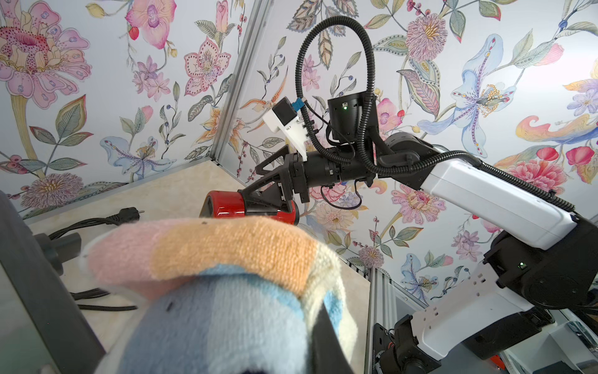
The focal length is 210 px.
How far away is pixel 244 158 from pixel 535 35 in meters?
0.85

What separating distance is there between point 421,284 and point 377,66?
692 millimetres

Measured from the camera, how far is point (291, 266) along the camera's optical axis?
3.03 inches

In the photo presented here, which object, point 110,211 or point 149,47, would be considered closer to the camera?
point 149,47

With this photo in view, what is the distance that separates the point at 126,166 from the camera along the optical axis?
1.783ft

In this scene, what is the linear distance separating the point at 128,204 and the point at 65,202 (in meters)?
0.11

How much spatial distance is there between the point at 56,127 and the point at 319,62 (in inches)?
24.20

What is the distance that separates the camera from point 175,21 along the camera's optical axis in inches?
17.87

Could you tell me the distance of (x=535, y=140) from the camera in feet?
1.69

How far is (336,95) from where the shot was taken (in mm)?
645

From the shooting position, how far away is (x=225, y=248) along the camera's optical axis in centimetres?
7.7

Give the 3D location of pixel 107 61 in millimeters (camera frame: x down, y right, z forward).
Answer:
(-208, -348, 386)

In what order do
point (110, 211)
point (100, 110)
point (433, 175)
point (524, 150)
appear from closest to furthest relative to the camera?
point (433, 175) < point (100, 110) < point (110, 211) < point (524, 150)

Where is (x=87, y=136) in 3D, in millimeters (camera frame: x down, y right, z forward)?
(-86, -423, 424)

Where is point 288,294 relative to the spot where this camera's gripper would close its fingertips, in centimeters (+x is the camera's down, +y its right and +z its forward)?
(-1.3, -0.3, -2.1)

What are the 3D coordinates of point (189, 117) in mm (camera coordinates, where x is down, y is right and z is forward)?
(-187, -326, 641)

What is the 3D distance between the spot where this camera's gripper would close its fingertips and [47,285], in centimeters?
18.7

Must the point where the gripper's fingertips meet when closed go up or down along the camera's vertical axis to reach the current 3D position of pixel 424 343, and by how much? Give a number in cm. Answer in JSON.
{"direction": "down", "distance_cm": 24.0}

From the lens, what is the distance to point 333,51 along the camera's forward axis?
61.2 cm

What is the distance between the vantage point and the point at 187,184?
2.136ft

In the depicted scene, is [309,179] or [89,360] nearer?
[89,360]

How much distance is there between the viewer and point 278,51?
66.5 cm

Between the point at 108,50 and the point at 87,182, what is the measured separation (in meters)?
0.28

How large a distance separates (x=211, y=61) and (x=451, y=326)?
80.0 cm

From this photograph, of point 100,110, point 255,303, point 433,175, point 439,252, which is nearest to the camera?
point 255,303

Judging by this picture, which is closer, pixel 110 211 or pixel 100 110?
pixel 100 110

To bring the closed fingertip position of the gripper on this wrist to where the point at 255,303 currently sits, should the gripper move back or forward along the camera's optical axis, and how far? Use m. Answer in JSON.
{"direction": "back", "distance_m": 0.026}
